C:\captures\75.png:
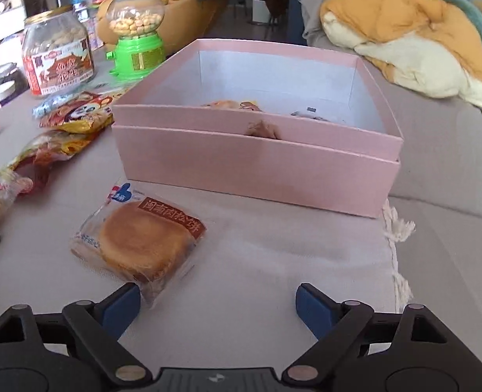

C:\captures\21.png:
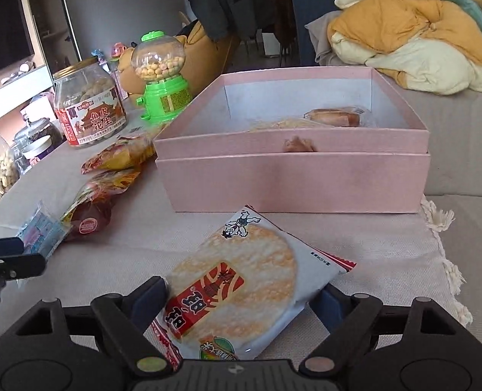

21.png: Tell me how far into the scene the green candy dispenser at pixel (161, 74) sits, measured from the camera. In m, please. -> 0.393 metres
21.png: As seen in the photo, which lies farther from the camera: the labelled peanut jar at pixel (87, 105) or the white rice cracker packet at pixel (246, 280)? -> the labelled peanut jar
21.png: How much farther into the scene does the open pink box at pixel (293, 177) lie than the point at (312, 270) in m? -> 0.070 metres
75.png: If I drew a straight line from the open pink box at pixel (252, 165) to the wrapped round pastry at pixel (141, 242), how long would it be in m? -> 0.085 metres
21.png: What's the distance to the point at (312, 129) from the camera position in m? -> 0.171 metres
